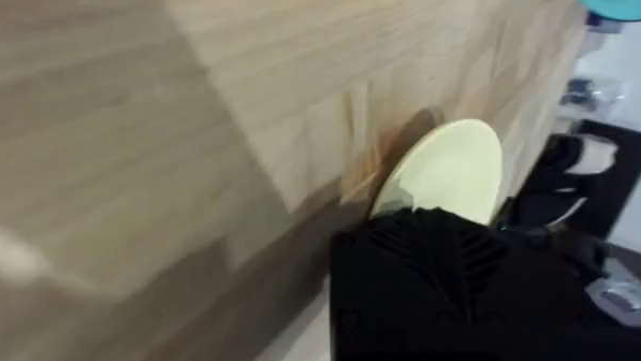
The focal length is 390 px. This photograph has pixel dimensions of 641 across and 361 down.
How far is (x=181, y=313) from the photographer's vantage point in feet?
0.346

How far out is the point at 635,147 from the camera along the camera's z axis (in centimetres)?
164.5

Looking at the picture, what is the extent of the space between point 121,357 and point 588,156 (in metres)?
1.645

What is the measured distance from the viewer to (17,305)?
7.0 cm

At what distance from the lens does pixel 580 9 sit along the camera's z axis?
0.618 meters

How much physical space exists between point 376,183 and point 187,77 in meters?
0.109

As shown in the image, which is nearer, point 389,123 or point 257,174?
point 257,174

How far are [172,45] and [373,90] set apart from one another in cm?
9.0

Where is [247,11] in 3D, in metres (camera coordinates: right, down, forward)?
(-0.017, -0.040, 0.093)

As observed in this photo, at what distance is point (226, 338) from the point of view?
12.6 centimetres

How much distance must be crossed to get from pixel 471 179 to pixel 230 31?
0.162 metres

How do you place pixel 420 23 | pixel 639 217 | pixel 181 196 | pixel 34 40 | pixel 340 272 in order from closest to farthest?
pixel 34 40, pixel 181 196, pixel 340 272, pixel 420 23, pixel 639 217

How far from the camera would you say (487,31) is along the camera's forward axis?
0.254 metres

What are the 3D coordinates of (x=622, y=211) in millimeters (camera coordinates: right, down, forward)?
(1282, 130, 1654)

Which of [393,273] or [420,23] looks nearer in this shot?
[393,273]

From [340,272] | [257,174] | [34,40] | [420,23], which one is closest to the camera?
[34,40]

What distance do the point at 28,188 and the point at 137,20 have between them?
0.116 feet

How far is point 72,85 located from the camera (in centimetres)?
6.7

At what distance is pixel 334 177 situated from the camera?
151 millimetres

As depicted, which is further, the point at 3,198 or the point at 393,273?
the point at 393,273

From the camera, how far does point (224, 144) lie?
0.100m

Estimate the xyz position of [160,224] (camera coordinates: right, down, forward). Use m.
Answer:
(-0.037, 0.010, 0.091)
